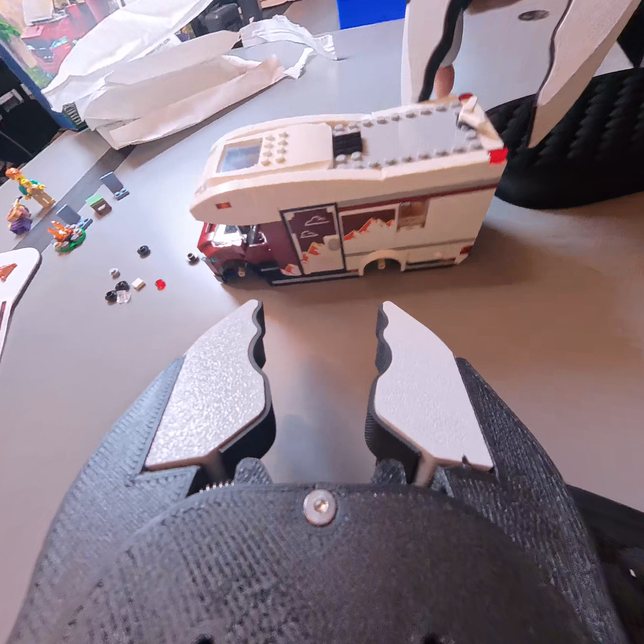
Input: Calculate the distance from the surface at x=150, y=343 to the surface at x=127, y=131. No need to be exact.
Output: Approximately 12 in
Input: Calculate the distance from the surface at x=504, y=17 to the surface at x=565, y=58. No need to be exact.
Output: Approximately 16 in
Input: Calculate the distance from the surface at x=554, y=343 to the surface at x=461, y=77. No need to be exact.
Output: Approximately 13 in
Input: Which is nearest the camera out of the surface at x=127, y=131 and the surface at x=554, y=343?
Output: The surface at x=554, y=343
